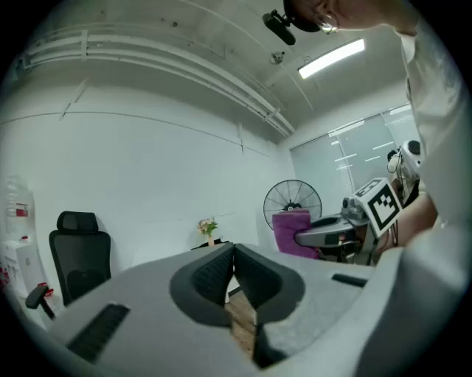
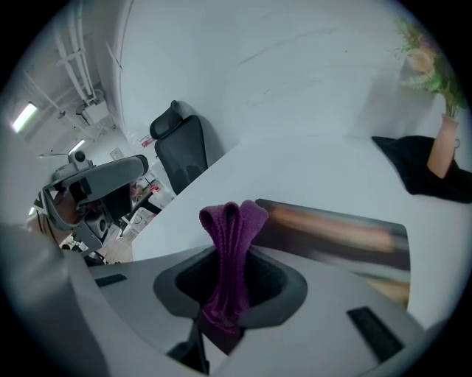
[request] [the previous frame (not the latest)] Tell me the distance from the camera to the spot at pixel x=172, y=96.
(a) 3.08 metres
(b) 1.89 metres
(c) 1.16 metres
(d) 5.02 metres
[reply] (c)
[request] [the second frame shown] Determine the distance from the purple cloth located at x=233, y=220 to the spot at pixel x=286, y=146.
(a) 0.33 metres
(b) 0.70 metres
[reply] (a)
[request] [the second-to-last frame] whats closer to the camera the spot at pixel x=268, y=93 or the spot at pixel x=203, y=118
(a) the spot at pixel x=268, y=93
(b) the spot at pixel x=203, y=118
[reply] (b)
